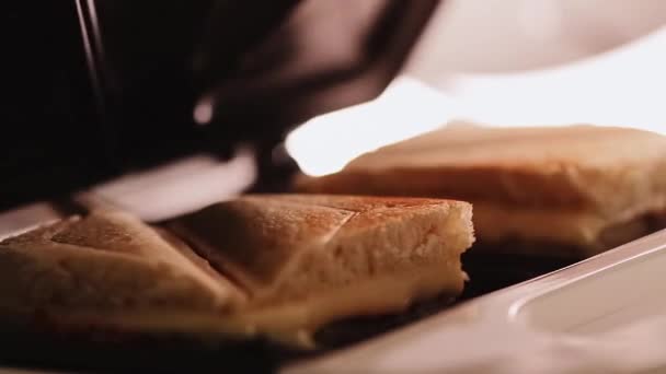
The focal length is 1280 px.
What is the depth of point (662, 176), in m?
0.42
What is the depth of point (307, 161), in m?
0.50
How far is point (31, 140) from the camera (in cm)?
46.0
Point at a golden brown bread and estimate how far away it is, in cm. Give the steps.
Position in the image: (332, 254)
Edges: (181, 236), (470, 245)
Span in the image = sqrt((470 - 181)^2 + (245 - 236)^2) = 289 px
True span ≈ 8.0 cm
Distance = focal length * true span / span in the image = 1280 * 8.0 / 289 = 35.4 cm
